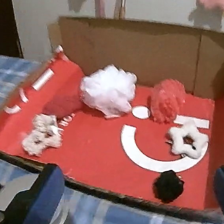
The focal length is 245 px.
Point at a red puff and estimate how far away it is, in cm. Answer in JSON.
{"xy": [168, 99], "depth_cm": 39.3}
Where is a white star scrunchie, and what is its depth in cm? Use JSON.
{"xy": [188, 140], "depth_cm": 37.3}
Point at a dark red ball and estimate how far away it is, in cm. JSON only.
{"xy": [62, 103], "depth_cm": 40.6}
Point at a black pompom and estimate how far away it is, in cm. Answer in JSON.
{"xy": [169, 186], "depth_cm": 28.3}
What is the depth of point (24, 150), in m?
0.354
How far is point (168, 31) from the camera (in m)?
0.410
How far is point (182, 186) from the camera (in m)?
0.285
